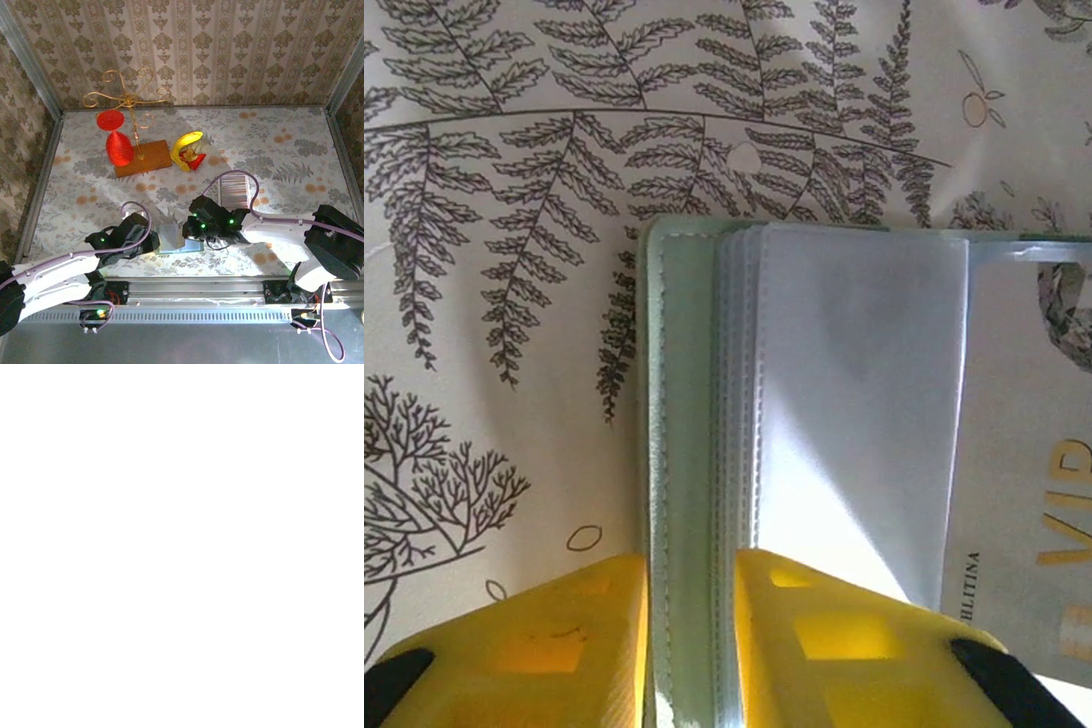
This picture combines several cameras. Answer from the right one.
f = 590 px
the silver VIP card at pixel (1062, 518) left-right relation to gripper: Right
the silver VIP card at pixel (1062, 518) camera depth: 0.112 m
